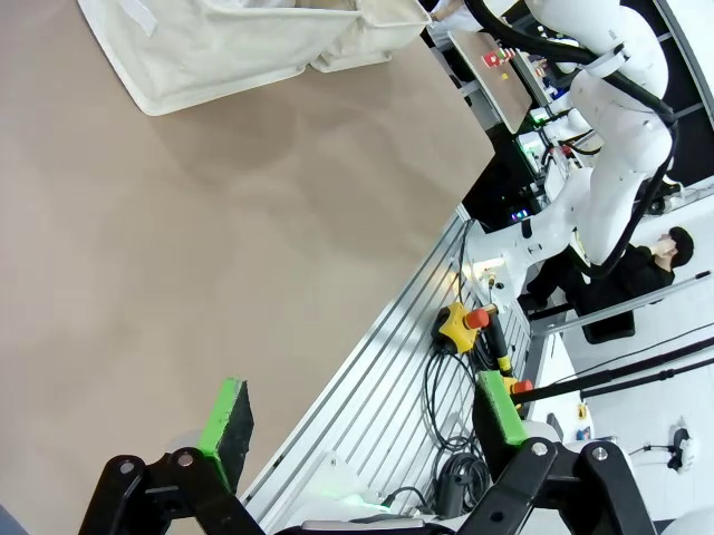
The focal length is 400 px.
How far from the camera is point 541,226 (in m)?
0.892

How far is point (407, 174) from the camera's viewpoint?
647 mm

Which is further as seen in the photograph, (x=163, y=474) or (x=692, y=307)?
(x=692, y=307)

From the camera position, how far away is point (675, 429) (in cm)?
100.6

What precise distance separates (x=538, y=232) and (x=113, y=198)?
880mm

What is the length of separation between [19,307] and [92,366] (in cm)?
7.1

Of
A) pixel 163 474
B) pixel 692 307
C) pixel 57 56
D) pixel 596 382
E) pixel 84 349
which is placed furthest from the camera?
pixel 692 307

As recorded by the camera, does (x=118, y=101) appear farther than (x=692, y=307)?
No

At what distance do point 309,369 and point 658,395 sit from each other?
2.560 metres

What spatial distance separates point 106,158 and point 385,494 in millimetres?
597

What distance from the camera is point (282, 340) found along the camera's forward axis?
14.93 inches

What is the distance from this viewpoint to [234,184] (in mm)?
396

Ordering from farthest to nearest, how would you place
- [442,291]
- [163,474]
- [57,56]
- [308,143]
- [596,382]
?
[442,291] > [596,382] > [308,143] > [57,56] > [163,474]

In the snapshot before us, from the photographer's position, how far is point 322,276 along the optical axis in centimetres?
44.3

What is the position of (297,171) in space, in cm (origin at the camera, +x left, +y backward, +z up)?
(7.0, -46.6, 12.2)

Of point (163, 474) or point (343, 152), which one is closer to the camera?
point (163, 474)

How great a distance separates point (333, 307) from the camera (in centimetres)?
43.9

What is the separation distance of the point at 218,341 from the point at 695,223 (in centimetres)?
408.4

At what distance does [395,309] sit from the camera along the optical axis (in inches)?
29.55

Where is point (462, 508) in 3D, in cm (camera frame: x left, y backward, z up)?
(-19.6, -64.4, -43.4)

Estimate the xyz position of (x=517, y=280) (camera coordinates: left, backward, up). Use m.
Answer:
(-0.412, -0.981, -0.016)

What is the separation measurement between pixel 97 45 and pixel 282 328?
36.0cm

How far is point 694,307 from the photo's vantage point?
7.114 ft
